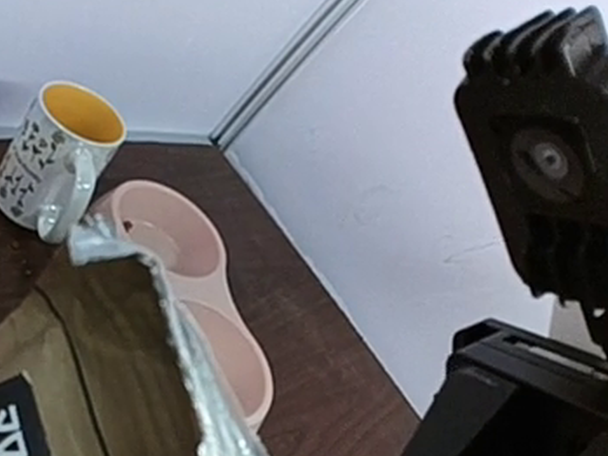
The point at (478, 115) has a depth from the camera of 4.3 inches.
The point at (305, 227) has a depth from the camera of 36.1 inches.
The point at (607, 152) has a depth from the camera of 3.5 inches.
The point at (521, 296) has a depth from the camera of 30.0 inches.
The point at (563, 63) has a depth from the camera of 3.4 inches.
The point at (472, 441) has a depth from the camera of 4.6 inches.
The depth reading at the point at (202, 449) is 3.3 inches.
